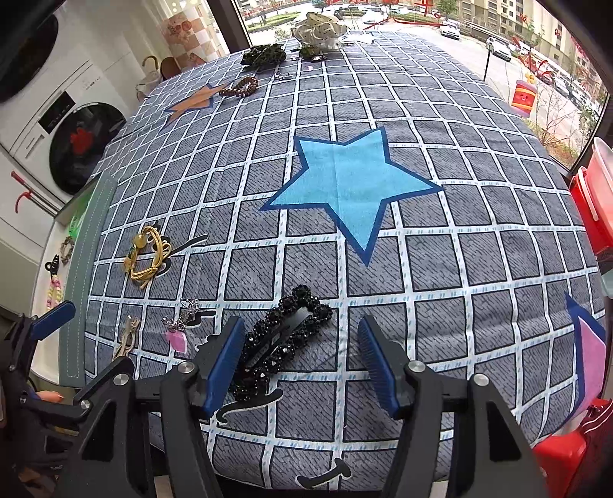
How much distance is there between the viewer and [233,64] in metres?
0.374

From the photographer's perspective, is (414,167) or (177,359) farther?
(414,167)

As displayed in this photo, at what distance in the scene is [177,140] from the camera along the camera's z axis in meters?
0.259

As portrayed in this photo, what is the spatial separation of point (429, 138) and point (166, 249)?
0.836 ft

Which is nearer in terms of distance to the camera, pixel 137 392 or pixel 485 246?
pixel 137 392

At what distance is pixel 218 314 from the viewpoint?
146 mm

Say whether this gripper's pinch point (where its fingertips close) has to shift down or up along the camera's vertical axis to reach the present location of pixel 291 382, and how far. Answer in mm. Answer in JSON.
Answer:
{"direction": "down", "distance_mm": 31}

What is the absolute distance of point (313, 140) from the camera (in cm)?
19.4

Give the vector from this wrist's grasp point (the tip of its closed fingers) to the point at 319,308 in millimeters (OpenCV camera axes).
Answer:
(10, -10, 1)

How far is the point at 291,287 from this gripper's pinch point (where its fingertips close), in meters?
0.026

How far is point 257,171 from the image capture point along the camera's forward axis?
0.193 m

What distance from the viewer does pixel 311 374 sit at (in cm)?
12.1

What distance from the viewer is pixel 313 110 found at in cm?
21.7

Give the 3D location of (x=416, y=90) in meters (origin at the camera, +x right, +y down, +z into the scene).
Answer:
(0.143, -0.210, 0.206)

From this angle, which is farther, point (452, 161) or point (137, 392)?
point (452, 161)

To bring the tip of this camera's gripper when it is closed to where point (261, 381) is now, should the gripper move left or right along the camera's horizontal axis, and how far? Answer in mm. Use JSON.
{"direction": "left", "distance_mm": 23}

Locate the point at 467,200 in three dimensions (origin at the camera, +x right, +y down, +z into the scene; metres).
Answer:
(0.125, -0.046, 0.140)

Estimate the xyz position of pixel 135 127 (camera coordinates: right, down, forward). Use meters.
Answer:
(-0.349, -0.285, 0.348)

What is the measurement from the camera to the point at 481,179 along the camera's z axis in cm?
14.3

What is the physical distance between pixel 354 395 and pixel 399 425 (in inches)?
1.28

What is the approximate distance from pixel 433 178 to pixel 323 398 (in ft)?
0.561

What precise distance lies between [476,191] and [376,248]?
10.1 centimetres

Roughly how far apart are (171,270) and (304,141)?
16.2 cm

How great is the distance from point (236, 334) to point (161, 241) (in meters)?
0.141

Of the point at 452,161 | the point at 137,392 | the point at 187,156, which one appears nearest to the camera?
the point at 137,392

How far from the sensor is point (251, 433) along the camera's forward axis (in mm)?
112

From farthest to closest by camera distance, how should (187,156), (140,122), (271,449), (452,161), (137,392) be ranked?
1. (140,122)
2. (187,156)
3. (452,161)
4. (271,449)
5. (137,392)
